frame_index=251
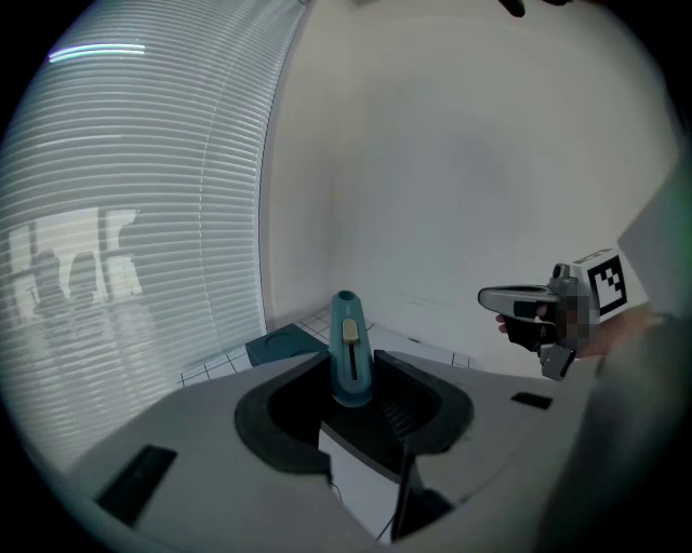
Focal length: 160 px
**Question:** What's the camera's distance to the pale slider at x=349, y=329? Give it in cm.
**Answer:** Roughly 11.1 cm.

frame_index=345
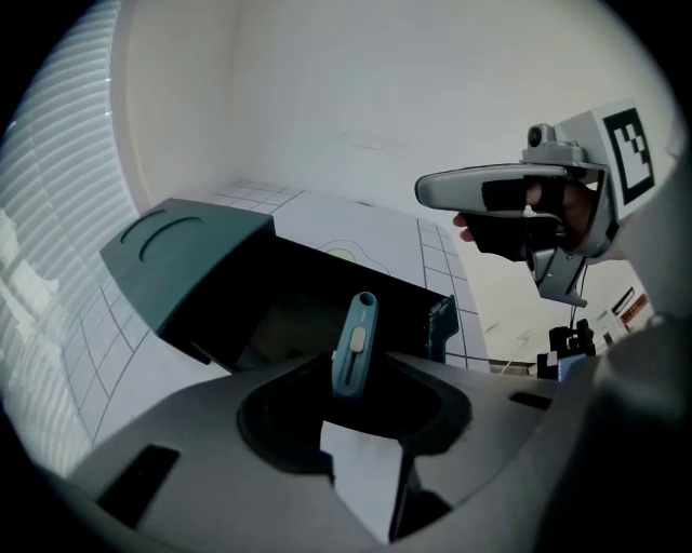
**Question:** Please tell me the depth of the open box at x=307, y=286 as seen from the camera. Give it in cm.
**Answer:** Roughly 18.4 cm.

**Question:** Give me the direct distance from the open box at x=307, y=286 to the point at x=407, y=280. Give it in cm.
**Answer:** Roughly 13.2 cm.

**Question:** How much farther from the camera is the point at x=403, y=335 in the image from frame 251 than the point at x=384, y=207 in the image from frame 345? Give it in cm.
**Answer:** 15.4 cm.

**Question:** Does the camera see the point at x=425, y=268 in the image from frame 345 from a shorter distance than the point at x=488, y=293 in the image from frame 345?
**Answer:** Yes.

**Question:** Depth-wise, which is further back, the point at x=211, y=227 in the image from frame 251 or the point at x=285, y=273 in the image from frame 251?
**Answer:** The point at x=285, y=273 in the image from frame 251.

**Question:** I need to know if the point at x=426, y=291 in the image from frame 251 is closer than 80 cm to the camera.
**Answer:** Yes.

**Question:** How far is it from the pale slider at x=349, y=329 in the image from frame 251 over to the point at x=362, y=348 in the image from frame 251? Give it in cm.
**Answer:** Roughly 1.6 cm.

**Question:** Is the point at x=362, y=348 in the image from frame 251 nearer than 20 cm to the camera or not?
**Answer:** Yes.

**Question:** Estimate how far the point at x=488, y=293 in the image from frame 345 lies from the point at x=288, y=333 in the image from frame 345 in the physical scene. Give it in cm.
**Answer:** Roughly 56.3 cm.

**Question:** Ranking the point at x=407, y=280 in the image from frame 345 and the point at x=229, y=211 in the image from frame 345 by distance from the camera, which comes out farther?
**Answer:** The point at x=407, y=280 in the image from frame 345.

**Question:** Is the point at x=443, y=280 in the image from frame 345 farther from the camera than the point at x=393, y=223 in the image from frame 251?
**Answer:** No.

